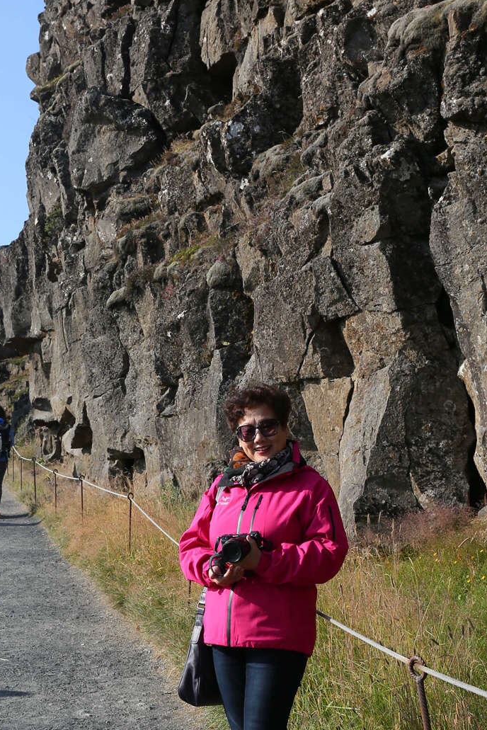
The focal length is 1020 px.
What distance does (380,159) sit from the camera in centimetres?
1361

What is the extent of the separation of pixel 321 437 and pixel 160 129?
14.7 m

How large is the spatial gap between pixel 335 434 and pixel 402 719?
909 cm

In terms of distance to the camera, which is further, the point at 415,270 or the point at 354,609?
the point at 415,270

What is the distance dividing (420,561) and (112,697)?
3927 mm

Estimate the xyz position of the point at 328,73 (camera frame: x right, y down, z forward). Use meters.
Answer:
(1.40, -4.75, 16.82)

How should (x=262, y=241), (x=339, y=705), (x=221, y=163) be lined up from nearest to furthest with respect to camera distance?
(x=339, y=705) < (x=262, y=241) < (x=221, y=163)

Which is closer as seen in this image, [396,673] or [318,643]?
[396,673]

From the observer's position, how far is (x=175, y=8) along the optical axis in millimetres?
26173

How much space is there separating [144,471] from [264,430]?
63.9 ft

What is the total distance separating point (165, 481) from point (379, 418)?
8.39 meters

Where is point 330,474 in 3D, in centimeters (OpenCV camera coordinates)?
(122, 154, 1427)

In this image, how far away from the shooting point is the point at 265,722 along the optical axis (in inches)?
168

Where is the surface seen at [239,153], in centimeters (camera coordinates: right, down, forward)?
(-7, -401, 1944)

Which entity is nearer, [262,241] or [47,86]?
[262,241]

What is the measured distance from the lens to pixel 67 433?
31113mm

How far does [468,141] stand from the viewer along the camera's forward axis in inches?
505

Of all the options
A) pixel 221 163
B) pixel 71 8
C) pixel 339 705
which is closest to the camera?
pixel 339 705

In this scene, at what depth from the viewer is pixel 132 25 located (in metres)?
27.8

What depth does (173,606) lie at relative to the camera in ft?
31.8

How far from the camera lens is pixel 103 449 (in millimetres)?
25603

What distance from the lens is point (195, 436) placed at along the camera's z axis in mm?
18856

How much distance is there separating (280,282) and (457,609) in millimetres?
8558
